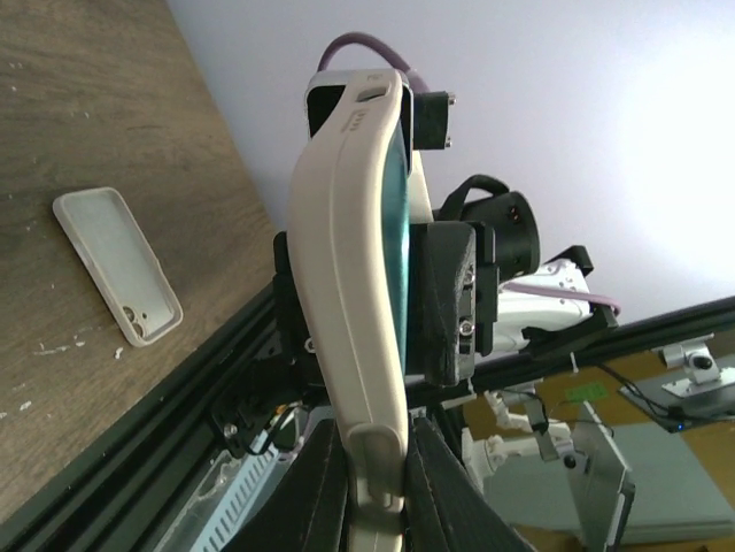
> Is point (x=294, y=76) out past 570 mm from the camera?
Yes.
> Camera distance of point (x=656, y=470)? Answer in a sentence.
Along the camera's viewing axis, point (x=656, y=470) is 2612 mm out.
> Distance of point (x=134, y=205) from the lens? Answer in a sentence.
From where the picture was taken, point (x=134, y=205) is about 478 mm away.
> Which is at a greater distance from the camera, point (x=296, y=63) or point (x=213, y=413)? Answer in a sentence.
Out of point (x=296, y=63) and point (x=213, y=413), the one further from the camera is point (x=296, y=63).
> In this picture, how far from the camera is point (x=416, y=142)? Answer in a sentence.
Looking through the camera, point (x=416, y=142) is about 192 mm away.
